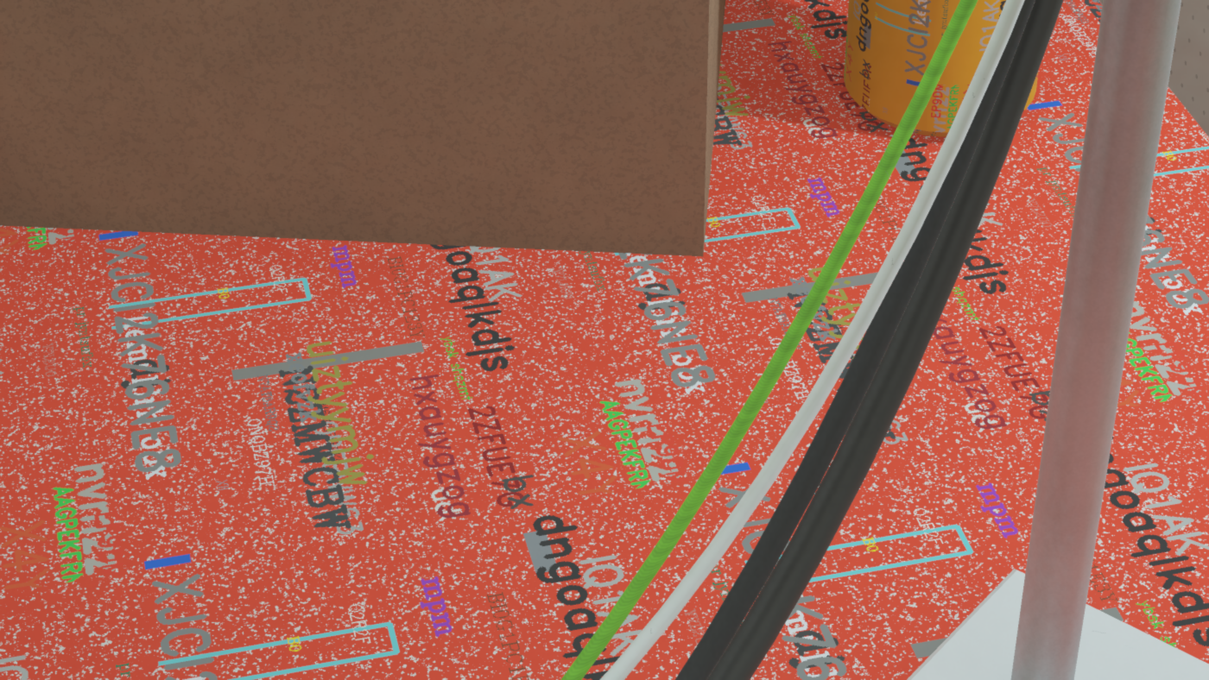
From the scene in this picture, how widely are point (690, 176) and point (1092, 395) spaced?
11.54 inches

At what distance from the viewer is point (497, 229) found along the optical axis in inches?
36.43

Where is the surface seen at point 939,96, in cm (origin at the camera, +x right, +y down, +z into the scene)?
(13.2, -9.6, 97.1)

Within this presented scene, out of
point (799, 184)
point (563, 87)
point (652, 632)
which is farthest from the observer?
point (799, 184)

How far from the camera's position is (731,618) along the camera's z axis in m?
0.522

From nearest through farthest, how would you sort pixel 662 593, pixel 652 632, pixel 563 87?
pixel 652 632, pixel 662 593, pixel 563 87

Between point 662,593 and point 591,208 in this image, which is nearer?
point 662,593

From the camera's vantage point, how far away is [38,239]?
0.937 metres

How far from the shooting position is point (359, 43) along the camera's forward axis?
880 mm

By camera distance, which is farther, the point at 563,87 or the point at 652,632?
the point at 563,87

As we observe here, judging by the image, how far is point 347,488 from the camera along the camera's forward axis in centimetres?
82.2

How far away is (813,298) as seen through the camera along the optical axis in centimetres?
49.7

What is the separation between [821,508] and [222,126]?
0.429 metres

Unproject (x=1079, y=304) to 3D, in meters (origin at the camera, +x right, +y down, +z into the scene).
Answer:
(0.120, -0.009, 0.621)

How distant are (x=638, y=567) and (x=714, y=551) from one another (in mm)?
288

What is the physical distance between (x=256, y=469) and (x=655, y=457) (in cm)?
13.4

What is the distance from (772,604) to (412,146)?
0.405 metres

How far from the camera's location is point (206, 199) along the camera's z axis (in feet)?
3.045

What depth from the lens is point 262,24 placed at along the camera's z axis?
2.883 ft

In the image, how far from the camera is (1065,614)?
2.247ft

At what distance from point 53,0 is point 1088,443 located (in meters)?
0.427

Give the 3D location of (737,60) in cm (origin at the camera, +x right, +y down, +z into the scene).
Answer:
(5.6, -11.8, 103.6)
